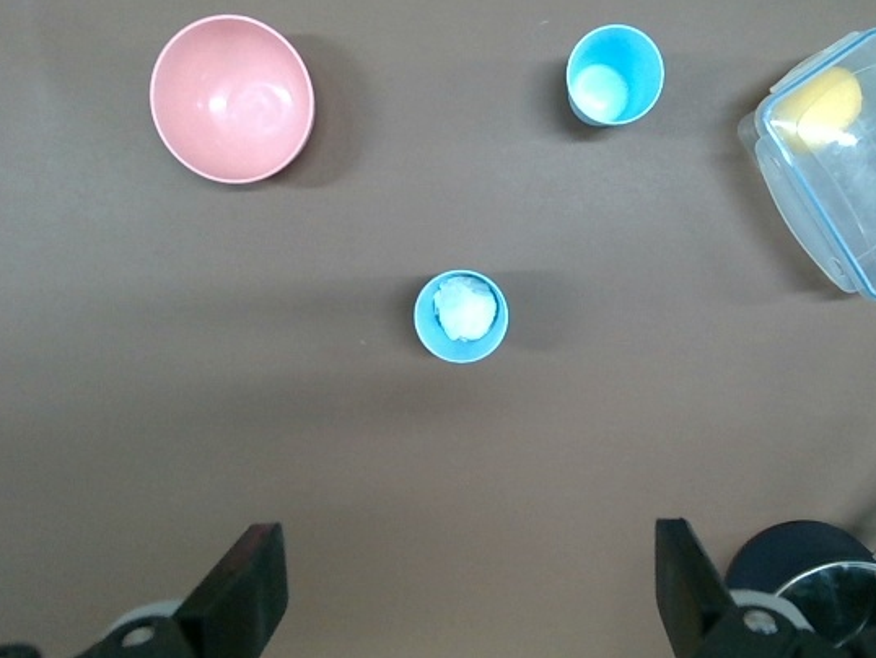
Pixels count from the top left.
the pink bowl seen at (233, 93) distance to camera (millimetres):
551
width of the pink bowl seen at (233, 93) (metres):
0.13
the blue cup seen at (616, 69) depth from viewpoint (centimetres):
56
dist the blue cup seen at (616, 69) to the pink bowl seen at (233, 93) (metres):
0.34
